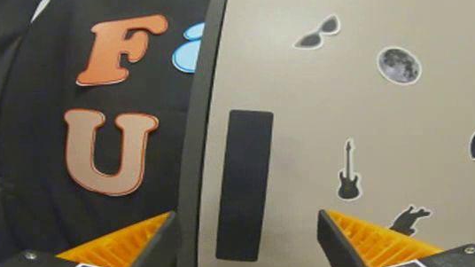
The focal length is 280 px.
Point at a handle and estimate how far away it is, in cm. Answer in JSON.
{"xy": [245, 184], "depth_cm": 23.0}
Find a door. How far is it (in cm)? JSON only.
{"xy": [387, 153], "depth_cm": 23.0}
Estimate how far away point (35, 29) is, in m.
0.72
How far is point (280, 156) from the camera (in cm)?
23.6
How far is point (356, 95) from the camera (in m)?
0.25
